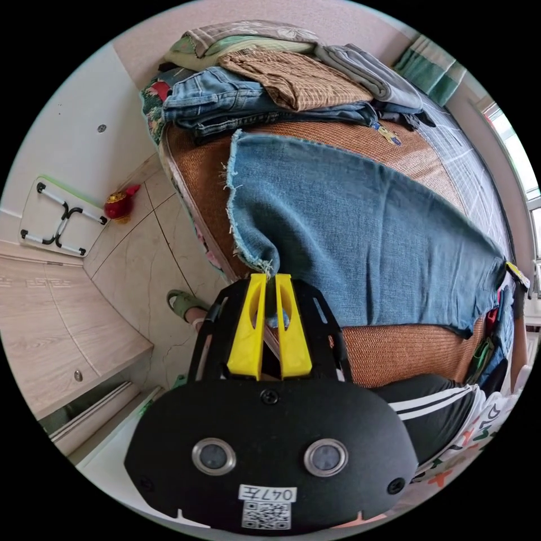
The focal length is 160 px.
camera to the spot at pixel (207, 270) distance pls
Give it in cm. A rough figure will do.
Around 126 cm.
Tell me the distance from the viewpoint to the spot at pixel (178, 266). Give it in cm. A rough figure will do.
125 cm or so.
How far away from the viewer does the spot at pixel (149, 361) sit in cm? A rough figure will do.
It's roughly 119 cm from the lens.
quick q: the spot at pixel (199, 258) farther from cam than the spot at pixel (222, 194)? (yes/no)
Yes
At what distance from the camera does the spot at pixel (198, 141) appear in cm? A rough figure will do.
31 cm.
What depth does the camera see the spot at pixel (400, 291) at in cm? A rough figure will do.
Maybe 35 cm.
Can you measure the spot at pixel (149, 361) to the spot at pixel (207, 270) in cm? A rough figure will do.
~120 cm
